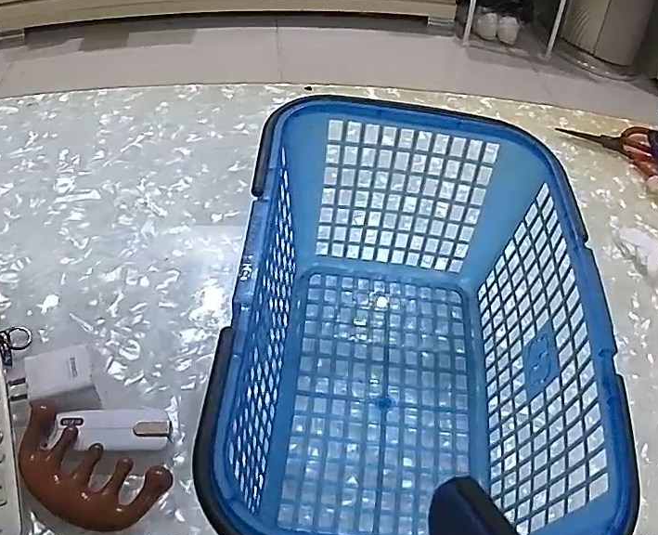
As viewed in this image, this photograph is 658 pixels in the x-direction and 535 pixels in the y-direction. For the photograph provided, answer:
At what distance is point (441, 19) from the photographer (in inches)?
66.98

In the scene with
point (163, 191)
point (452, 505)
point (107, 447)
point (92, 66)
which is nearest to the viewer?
point (452, 505)

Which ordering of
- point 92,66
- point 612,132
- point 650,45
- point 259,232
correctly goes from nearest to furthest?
1. point 259,232
2. point 612,132
3. point 92,66
4. point 650,45

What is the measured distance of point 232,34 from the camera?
1.574 m

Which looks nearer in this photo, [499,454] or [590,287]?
[590,287]

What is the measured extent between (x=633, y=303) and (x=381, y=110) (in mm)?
289

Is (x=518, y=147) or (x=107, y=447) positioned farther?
(x=518, y=147)

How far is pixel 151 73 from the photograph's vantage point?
1.411 metres

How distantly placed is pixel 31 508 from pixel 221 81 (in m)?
1.287

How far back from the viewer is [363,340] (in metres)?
0.399

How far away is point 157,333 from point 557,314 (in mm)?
265

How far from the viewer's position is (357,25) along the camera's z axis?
5.482 ft

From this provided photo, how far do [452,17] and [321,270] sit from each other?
61.39 inches

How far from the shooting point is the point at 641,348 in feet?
1.406

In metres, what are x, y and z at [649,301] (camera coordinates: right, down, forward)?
(0.296, 0.023, 0.463)

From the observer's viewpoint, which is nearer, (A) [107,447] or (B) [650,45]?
(A) [107,447]

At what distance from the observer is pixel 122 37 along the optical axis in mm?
1540

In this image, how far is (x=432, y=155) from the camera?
0.374 m

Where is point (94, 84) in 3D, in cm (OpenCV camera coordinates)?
(-59.7, -50.2, 137.0)

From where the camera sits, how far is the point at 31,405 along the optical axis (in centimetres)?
31.5

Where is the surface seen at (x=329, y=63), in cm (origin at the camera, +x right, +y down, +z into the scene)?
(2.2, -55.7, 150.6)

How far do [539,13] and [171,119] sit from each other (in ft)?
5.349

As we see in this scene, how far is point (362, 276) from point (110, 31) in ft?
4.956
